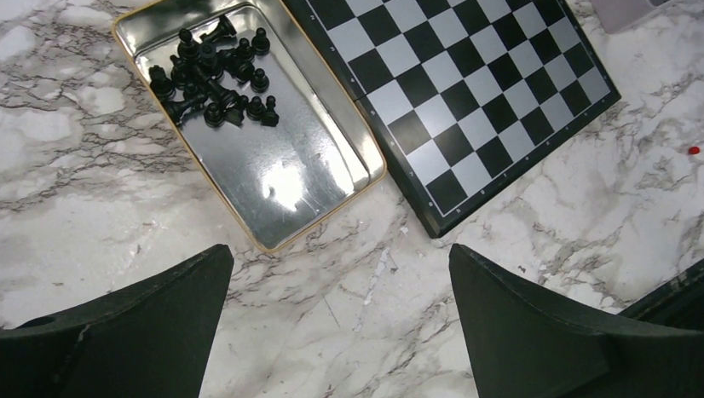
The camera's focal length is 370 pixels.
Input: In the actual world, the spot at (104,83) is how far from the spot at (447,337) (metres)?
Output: 0.356m.
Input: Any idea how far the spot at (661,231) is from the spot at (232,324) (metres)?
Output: 0.480m.
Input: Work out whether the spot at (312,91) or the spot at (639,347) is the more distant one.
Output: The spot at (312,91).
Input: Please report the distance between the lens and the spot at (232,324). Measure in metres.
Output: 0.290m.
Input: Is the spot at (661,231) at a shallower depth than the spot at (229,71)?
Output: No.
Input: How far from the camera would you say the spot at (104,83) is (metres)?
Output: 0.287m.
